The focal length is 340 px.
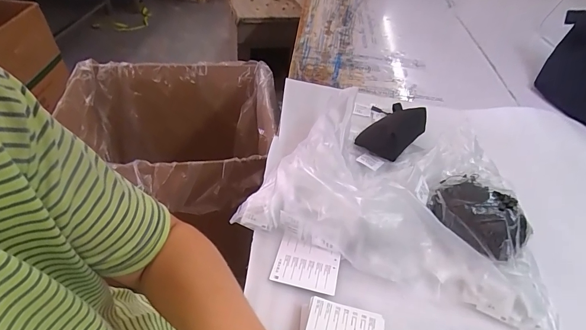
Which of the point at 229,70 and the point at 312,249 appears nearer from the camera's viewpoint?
the point at 312,249

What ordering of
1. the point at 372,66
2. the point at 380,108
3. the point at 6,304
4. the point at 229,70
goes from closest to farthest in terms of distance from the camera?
the point at 6,304, the point at 380,108, the point at 372,66, the point at 229,70

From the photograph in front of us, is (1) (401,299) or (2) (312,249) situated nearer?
(1) (401,299)

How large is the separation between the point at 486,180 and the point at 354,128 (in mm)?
256

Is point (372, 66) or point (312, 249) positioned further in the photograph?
point (372, 66)

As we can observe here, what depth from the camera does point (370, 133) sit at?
2.128 feet

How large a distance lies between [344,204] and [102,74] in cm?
102.3

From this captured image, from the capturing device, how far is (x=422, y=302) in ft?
1.499

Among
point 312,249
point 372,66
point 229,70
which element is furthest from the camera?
point 229,70

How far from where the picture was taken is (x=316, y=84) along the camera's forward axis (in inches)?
33.67

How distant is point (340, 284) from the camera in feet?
1.578

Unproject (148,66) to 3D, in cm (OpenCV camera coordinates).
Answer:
(-48.5, -33.0, 113.9)

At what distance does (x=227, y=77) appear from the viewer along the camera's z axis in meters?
1.188

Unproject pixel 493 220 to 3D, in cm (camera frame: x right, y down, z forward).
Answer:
(28.7, 7.9, 48.8)

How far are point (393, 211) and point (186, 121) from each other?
993mm

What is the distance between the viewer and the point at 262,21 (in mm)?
1869

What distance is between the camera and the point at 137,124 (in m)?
1.229

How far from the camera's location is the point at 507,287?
0.454 m

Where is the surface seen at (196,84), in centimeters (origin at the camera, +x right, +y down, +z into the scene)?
(-33.9, -28.4, 119.8)

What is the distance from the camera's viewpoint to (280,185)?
52.2 cm

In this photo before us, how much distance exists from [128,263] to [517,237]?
1.674ft

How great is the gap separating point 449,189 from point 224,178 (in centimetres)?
54.1

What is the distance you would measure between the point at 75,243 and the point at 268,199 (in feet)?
0.966
